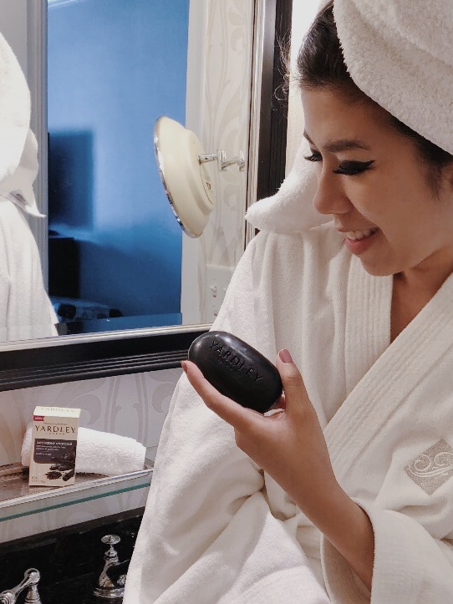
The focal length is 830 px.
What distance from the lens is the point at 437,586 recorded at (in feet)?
2.69

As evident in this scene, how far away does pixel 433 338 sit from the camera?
3.15 feet

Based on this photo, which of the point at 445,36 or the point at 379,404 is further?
the point at 379,404

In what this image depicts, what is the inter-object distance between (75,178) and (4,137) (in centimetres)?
12

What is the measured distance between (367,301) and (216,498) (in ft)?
1.01

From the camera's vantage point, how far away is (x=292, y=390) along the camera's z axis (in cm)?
81

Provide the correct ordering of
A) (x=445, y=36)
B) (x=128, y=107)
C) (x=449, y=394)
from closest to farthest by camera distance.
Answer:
(x=445, y=36) → (x=449, y=394) → (x=128, y=107)

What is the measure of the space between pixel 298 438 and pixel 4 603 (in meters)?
0.65

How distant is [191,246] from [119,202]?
6.9 inches

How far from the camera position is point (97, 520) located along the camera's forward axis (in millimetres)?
1407

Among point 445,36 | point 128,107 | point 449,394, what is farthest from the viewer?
point 128,107

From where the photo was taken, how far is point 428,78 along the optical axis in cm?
78

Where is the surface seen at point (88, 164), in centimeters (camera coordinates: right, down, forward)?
(-21, -21, 127)

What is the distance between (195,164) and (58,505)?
616 mm

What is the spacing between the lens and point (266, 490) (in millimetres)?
1042

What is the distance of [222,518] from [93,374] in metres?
0.42

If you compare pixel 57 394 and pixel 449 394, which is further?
pixel 57 394

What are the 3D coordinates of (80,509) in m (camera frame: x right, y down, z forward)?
(-0.25, 0.36, 1.41)

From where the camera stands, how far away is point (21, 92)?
1187 mm

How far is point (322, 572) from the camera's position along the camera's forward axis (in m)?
0.98

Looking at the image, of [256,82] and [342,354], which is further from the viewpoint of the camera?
[256,82]

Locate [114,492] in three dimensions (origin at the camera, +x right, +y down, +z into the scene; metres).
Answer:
(-0.17, 0.29, 1.26)

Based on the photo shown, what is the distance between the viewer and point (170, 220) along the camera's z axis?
1.41 m
